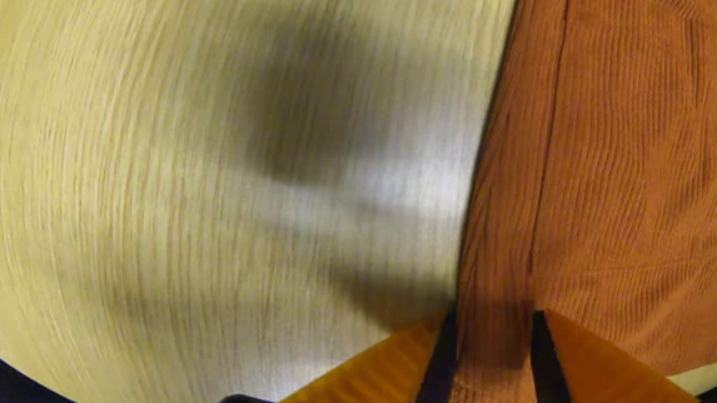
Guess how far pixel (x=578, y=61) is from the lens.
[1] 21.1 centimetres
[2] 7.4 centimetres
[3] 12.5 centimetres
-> 3
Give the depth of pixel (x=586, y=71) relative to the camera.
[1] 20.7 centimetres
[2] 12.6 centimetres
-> 2
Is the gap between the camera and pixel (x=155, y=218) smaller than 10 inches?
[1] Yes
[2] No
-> 1
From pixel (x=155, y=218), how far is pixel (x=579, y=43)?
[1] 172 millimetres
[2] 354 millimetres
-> 1
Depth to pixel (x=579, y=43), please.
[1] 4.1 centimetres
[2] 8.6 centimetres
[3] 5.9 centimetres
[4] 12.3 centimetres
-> 4
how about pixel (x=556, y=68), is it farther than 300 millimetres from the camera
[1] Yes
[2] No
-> 2
